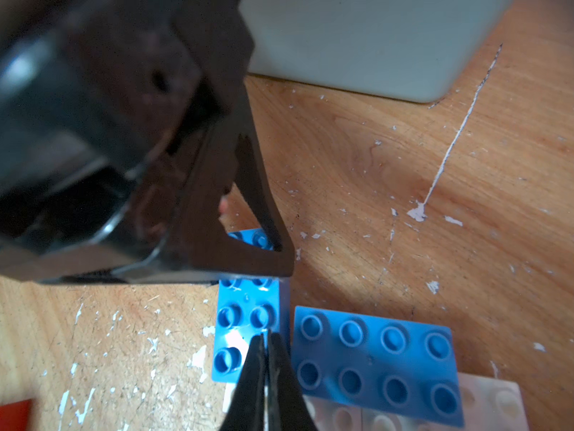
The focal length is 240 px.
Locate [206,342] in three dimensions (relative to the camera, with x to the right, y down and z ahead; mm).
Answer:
(-48, 70, 140)

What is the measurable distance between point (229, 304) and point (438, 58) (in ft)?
0.619

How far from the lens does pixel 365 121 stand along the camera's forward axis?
195 millimetres

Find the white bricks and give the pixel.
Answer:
(488, 399)

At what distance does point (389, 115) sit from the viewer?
195mm

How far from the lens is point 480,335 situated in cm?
13.5

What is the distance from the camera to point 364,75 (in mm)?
188

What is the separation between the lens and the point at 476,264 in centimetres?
14.9

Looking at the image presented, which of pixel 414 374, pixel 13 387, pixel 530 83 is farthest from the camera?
pixel 530 83

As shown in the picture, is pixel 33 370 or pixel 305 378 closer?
pixel 305 378

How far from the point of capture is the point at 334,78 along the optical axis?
198 millimetres

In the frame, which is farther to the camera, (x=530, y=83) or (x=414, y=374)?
(x=530, y=83)

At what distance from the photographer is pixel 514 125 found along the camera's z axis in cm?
18.4

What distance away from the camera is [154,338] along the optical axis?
0.143 m

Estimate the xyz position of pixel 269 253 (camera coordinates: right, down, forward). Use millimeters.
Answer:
(-7, 14, 96)

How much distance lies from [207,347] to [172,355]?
2.2cm

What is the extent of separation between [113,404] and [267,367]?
11.4cm

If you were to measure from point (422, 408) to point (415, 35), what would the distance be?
0.596 feet
